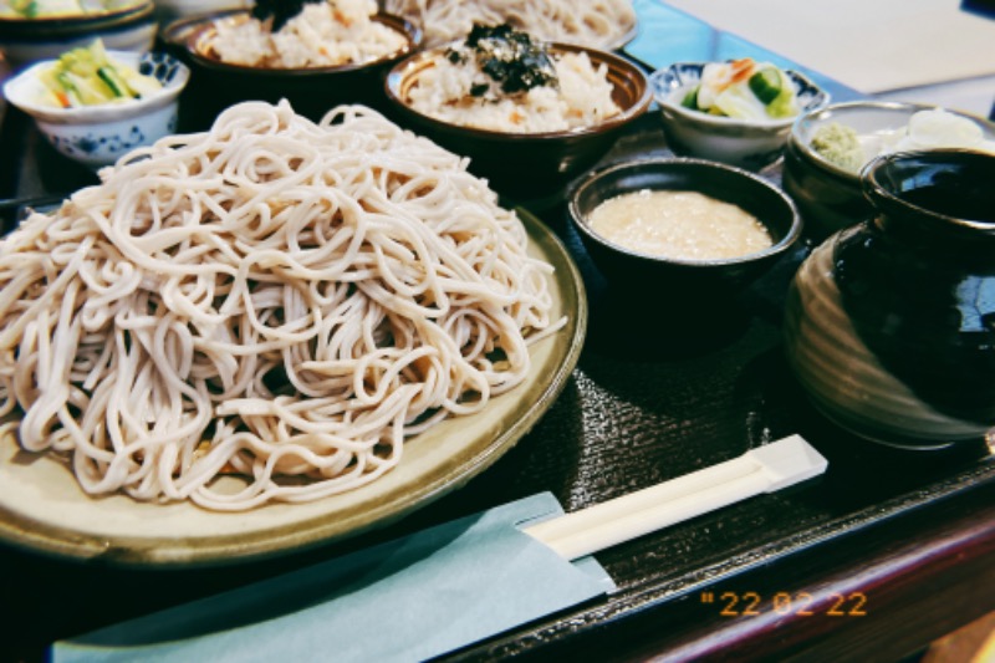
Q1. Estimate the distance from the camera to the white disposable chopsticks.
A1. The distance from the camera to the white disposable chopsticks is 11.0 inches.

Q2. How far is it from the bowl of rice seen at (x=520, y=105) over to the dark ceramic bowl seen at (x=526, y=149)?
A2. The distance from the bowl of rice seen at (x=520, y=105) to the dark ceramic bowl seen at (x=526, y=149) is 1.5 inches.

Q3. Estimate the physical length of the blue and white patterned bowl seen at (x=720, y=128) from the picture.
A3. The physical length of the blue and white patterned bowl seen at (x=720, y=128) comes to roughly 3.4 inches.

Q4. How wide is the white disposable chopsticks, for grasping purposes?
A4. A grasp on the white disposable chopsticks requires a jaw opening of about 0.5 inches.

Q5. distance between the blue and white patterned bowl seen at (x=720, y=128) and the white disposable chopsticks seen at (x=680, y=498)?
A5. The real-world distance between the blue and white patterned bowl seen at (x=720, y=128) and the white disposable chopsticks seen at (x=680, y=498) is approximately 8.3 inches.

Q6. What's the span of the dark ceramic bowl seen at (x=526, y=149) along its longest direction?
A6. Judging from the image, the dark ceramic bowl seen at (x=526, y=149) is about 4.3 inches long.

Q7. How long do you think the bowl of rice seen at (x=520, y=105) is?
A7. The longest measurement of the bowl of rice seen at (x=520, y=105) is around 4.8 inches.

